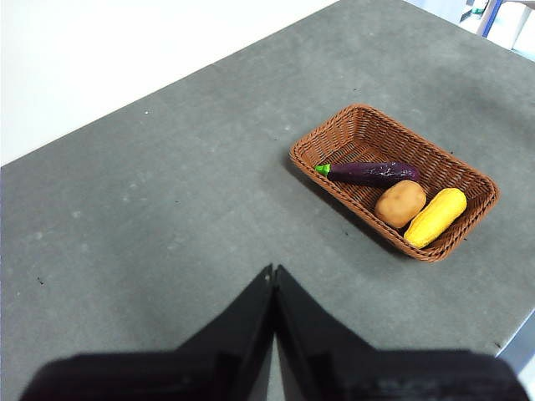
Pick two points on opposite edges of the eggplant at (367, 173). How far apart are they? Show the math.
Physical size ≈ 4.0 cm
Edge pixels: (367, 162), (367, 185)
Apparent size = 185 − 162 = 23 px
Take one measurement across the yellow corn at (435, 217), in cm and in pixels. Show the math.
Physical size ≈ 4.1 cm
Edge pixels: (425, 207), (446, 227)
Apparent size = √((446 − 425)² + (227 − 207)²) = 29 px
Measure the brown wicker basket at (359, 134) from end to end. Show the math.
Physical size ≈ 29.6 cm
Edge pixels: (328, 119), (467, 232)
Apparent size = √((467 − 328)² + (232 − 119)²) = 179 px
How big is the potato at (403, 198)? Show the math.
Physical size ≈ 7.8 cm
Edge pixels: (383, 220), (418, 184)
Apparent size = √((418 − 383)² + (220 − 184)²) = 50 px
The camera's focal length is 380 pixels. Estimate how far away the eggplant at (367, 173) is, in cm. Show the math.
Distance from the camera = focal length × physical size / apparent size = 380 × 4.0 / 23 = 66.1 cm
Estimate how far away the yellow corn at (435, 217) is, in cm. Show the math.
Distance from the camera = focal length × physical size / apparent size = 380 × 4.1 / 29 = 53.7 cm
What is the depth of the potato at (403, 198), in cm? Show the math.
Distance from the camera = focal length × physical size / apparent size = 380 × 7.8 / 50 = 59.3 cm
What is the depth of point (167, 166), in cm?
71.7
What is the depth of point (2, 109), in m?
0.667
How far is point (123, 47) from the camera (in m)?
0.745
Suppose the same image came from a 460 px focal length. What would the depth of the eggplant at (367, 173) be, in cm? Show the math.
Distance from the camera = focal length × physical size / apparent size = 460 × 4.0 / 23 = 80.0 cm
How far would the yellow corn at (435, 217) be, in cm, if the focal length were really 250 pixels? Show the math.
Distance from the camera = focal length × physical size / apparent size = 250 × 4.1 / 29 = 35.3 cm
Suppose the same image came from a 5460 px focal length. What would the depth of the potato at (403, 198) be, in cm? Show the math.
Distance from the camera = focal length × physical size / apparent size = 5460 × 7.8 / 50 = 851.8 cm
